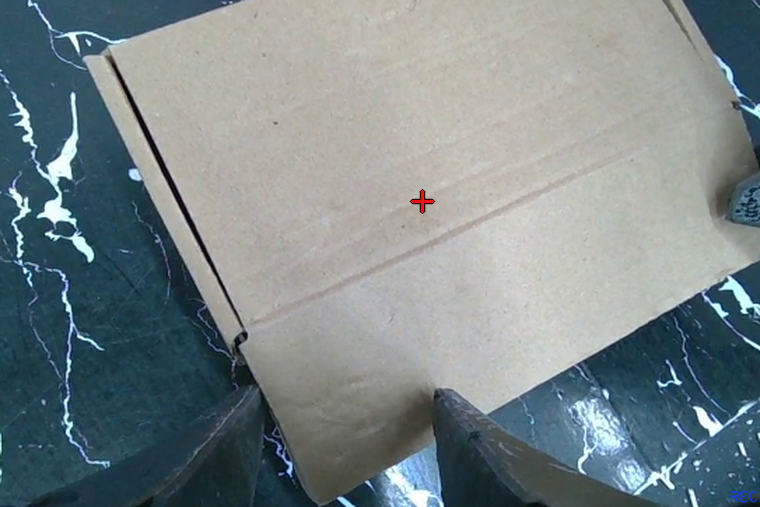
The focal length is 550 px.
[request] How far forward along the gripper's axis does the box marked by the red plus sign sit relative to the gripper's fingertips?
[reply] 4.7 cm
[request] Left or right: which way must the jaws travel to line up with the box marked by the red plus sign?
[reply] right
